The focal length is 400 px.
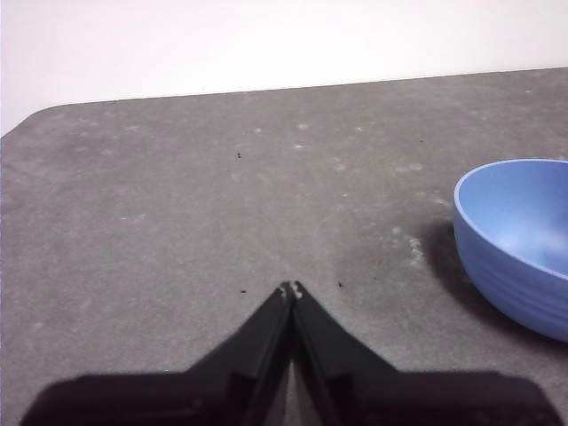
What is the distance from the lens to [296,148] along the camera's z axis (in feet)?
1.750

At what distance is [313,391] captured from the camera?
85 millimetres

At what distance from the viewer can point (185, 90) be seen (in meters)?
0.752

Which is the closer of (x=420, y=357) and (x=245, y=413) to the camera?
(x=245, y=413)

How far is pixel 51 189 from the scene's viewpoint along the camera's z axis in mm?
461

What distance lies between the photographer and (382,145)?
53.0 centimetres

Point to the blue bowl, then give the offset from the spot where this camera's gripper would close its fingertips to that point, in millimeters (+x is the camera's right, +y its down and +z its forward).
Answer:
(519, 240), offset (179, -6, 185)

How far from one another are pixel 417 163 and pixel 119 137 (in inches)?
16.48

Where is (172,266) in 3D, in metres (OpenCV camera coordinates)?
(-0.098, 0.044, 0.336)

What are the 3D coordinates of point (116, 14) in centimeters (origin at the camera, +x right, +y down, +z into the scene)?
(-29.0, -33.2, 67.5)

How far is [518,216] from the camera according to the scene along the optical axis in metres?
0.320

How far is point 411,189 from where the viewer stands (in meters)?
0.429

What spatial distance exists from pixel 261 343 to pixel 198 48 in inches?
28.46

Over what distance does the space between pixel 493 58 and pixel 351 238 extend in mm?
642

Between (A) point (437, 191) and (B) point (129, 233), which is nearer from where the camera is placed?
(B) point (129, 233)

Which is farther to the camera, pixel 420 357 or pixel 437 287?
pixel 437 287

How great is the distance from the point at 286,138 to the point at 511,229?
327 mm

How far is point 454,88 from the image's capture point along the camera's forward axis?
72.2 cm
